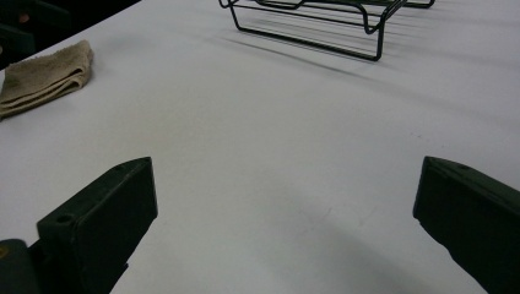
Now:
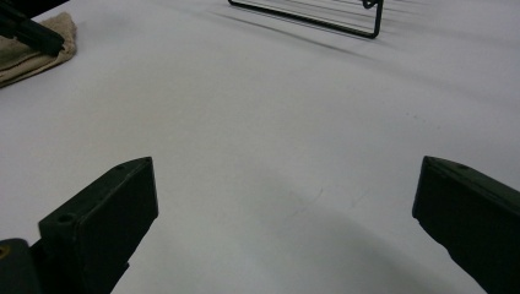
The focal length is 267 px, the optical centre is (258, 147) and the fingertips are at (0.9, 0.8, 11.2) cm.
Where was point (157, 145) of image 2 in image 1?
[170, 165]
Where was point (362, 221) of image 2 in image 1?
[370, 239]
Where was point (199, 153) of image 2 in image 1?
[210, 173]
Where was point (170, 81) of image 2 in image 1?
[181, 104]
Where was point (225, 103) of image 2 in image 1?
[235, 124]
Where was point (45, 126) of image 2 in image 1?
[64, 148]
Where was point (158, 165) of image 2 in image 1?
[172, 185]
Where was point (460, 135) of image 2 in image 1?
[464, 154]
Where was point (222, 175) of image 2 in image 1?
[233, 195]
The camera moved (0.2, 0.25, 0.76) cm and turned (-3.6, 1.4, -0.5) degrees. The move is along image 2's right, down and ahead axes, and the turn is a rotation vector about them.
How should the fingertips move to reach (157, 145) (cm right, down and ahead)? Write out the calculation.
Match in image 1: (170, 165)
Lens distortion: small
Corrected for the turn = (170, 165) rotated by (3.6, -1.4, 0.5) degrees = (163, 147)
Disparity in x = 163 - 157 = 6 px, too small to triangulate
Depth ≈ 20.8 cm
Right of the camera = (x - centre x) × depth / focal length = (157 - 258) × 20.8 / 267 = -7.9 cm
Down from the camera = (y - centre y) × depth / focal length = (145 - 147) × 20.8 / 267 = -0.2 cm
From the fingertips = (right, down, depth) - fingertips = (-7.9, -0.2, 20.8) - (0.9, 0.8, 11.2) = (-8.8, -1.0, 9.6) cm
If I closed now, would that point be between the fingertips? no
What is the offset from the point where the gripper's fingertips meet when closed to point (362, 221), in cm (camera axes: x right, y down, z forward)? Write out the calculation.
Match in image 1: (370, 239)
Lens distortion: small
Corrected for the turn = (370, 239) rotated by (3.6, -1.4, 0.5) degrees = (360, 221)
Disparity in x = 360 - 362 = -2 px, too small to triangulate
Depth ≈ 14.0 cm
Right of the camera = (x - centre x) × depth / focal length = (362 - 258) × 14.0 / 267 = 5.5 cm
Down from the camera = (y - centre y) × depth / focal length = (221 - 147) × 14.0 / 267 = 3.9 cm
From the fingertips = (right, down, depth) - fingertips = (5.5, 3.9, 14.0) - (0.9, 0.8, 11.2) = (4.6, 3.1, 2.8) cm
If I closed now, would that point be between the fingertips? no
